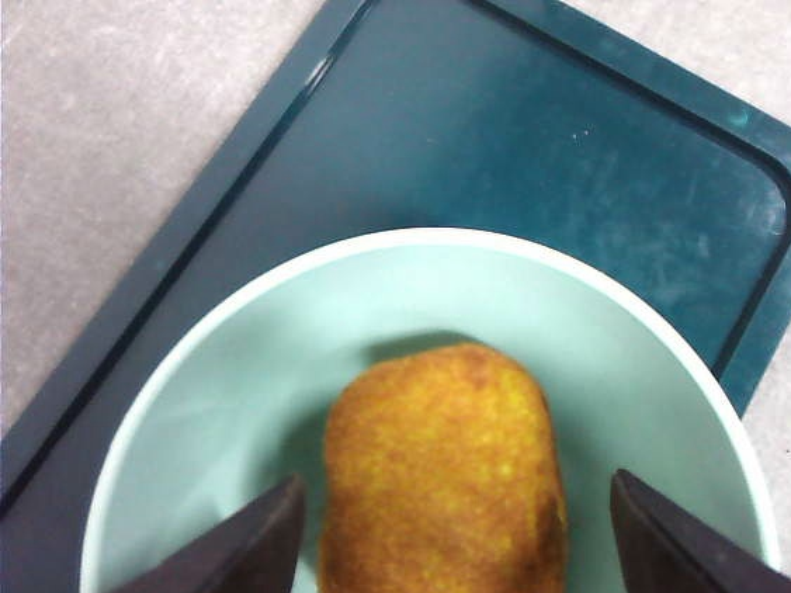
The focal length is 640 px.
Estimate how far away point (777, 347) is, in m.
0.179
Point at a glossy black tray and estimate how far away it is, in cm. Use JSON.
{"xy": [562, 141], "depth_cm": 19.3}
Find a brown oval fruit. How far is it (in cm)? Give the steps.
Location: (443, 513)
Edges: (326, 507), (565, 507)
Size in pixels = 565 - 326 = 239 px
Real size ≈ 5.1 cm
Distance from the camera = focal length · real size / size in pixels = 640 · 5.1 / 239 = 13.7 cm
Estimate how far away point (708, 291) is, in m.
0.183
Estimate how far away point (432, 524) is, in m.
0.124
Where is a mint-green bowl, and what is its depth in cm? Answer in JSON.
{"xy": [632, 381], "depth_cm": 13.3}
